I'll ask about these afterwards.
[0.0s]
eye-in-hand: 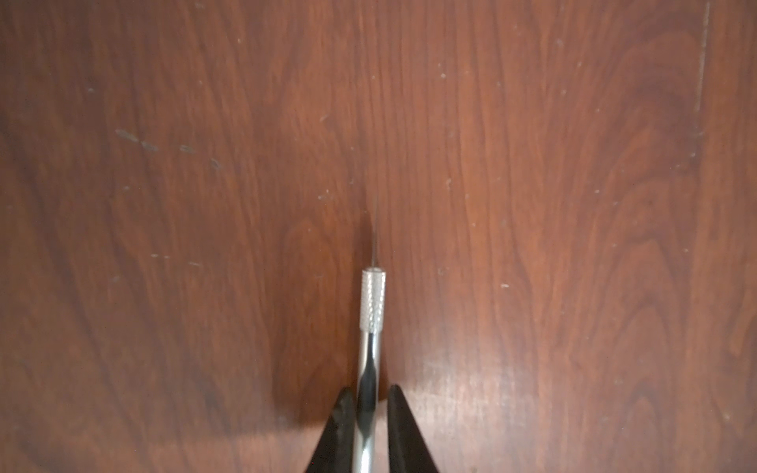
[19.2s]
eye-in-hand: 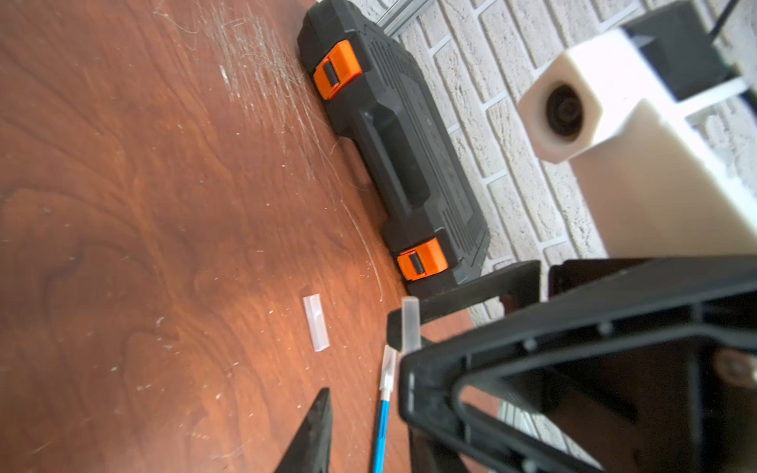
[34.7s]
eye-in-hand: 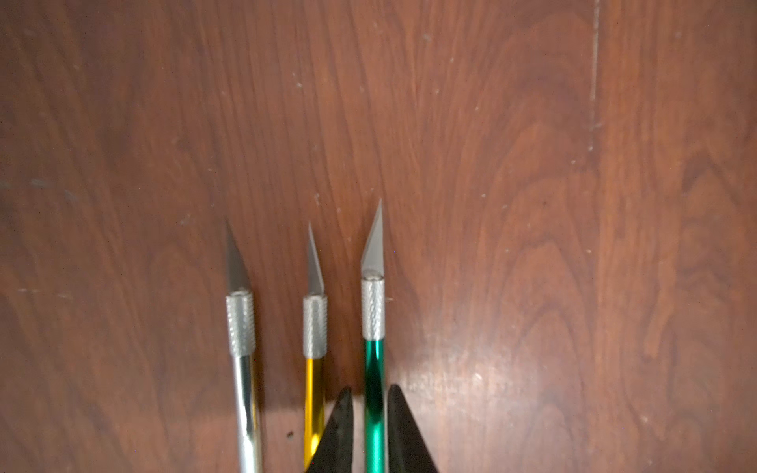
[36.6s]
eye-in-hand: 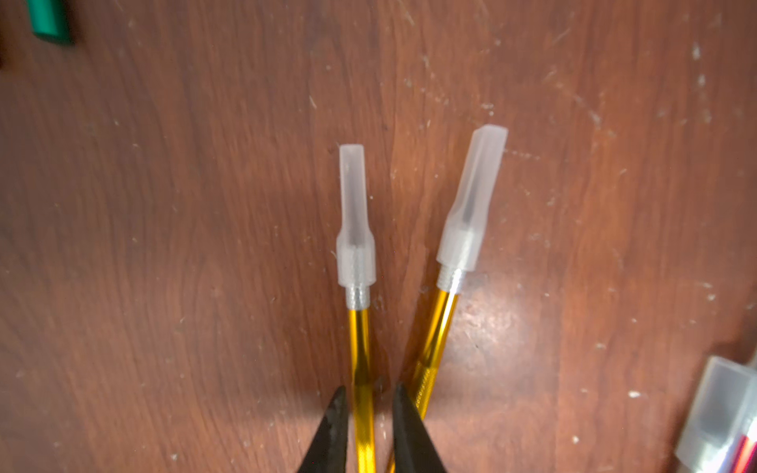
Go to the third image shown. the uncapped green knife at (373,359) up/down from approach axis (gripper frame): 9 millimeters up
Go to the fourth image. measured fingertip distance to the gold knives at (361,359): 12 millimeters
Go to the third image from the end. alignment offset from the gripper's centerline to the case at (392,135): 24 millimeters to the right; 54 millimeters up
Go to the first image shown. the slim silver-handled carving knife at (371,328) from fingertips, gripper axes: 0 millimeters to the left; 23 millimeters up; 7 millimeters forward
